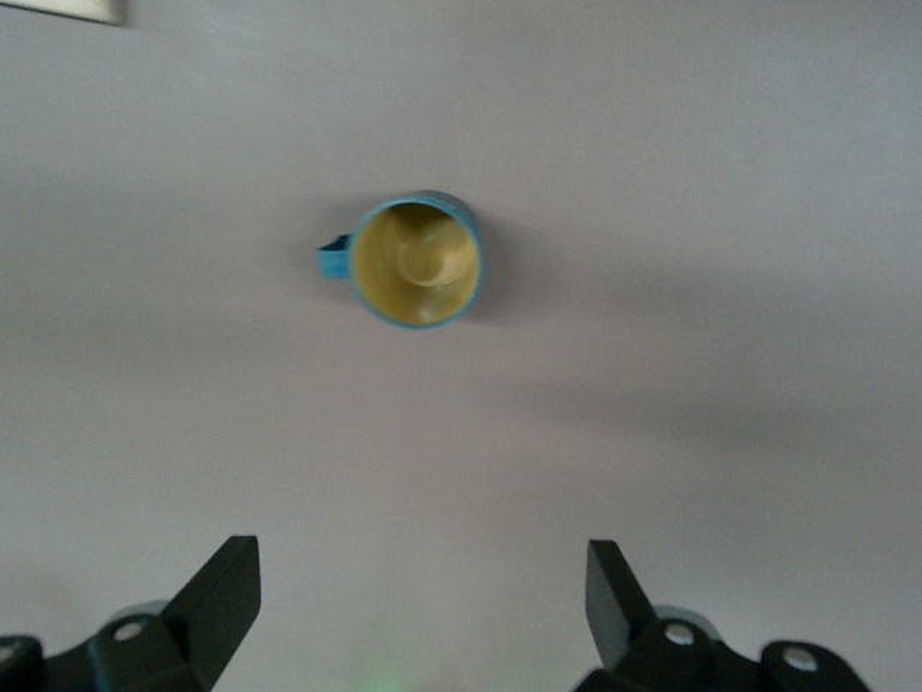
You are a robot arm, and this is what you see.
Q1. Quick one: fingertip distance to the cup?
A1. Around 30.2 cm to the cup.

